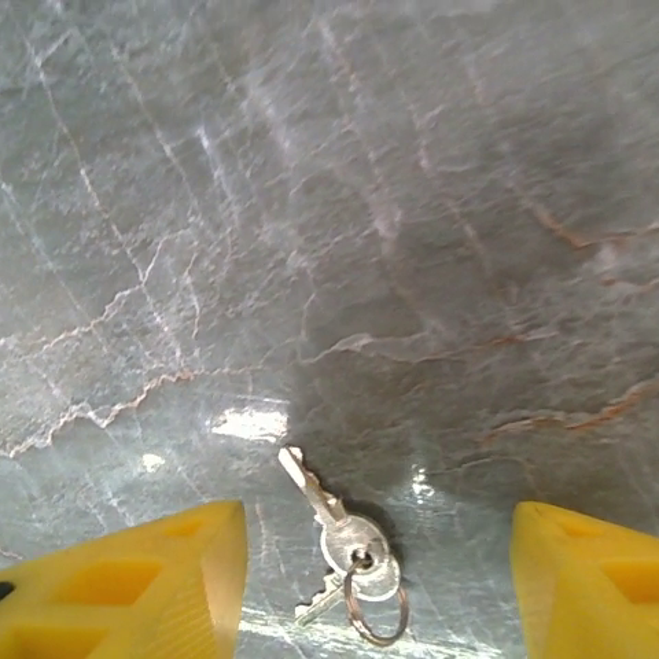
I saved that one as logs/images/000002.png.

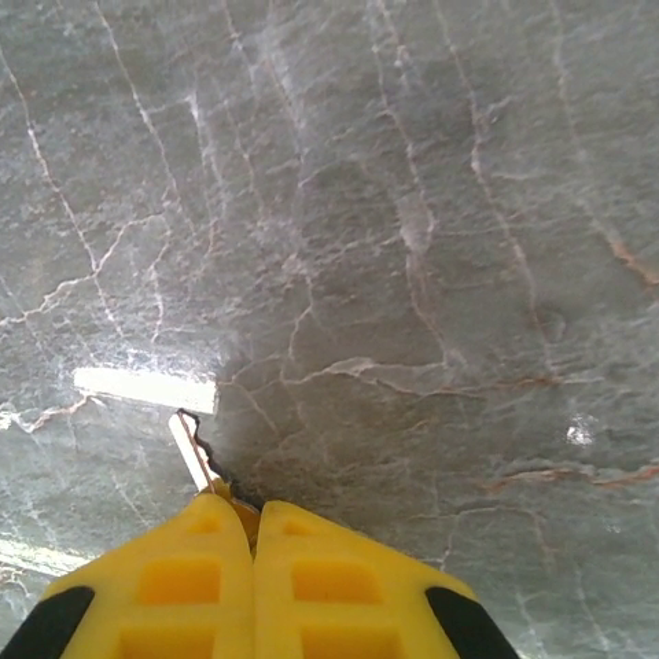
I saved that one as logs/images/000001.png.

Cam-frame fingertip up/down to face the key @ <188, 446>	Up
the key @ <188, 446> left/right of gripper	Left
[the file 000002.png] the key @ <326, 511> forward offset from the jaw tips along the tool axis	0.4 inches
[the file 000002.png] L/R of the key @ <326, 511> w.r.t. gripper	Left
